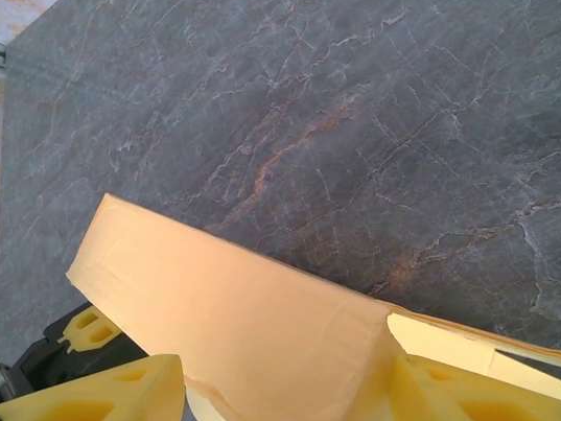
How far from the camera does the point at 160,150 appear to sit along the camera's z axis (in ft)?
1.135

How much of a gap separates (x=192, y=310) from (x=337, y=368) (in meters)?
0.051

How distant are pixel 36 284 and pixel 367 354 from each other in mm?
479

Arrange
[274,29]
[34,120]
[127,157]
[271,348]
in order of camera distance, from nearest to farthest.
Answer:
1. [271,348]
2. [274,29]
3. [127,157]
4. [34,120]

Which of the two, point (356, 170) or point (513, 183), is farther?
point (356, 170)

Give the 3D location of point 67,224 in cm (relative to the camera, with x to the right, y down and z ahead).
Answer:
(-22.4, 1.4, 42.9)

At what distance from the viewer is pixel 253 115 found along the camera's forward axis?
0.287 m

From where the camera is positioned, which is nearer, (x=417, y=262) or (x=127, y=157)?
(x=417, y=262)

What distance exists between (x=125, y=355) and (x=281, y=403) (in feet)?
0.376

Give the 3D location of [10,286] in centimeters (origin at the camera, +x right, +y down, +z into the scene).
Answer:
(-33.1, 9.4, 49.8)

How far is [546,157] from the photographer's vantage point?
0.180m

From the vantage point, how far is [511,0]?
195mm

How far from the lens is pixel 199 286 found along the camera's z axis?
0.406 ft

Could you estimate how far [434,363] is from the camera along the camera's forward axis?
83mm

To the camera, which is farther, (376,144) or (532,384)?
(376,144)

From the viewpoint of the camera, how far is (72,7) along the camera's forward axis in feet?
1.550

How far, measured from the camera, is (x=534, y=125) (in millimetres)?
184

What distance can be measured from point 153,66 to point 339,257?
25.0cm

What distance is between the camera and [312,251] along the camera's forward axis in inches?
9.72

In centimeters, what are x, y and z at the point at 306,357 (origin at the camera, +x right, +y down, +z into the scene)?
(0.6, 3.4, 9.3)

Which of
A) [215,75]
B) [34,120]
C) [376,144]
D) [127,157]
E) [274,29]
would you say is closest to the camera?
[376,144]

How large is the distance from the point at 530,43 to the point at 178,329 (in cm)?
19.7

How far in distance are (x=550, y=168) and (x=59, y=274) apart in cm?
44.1
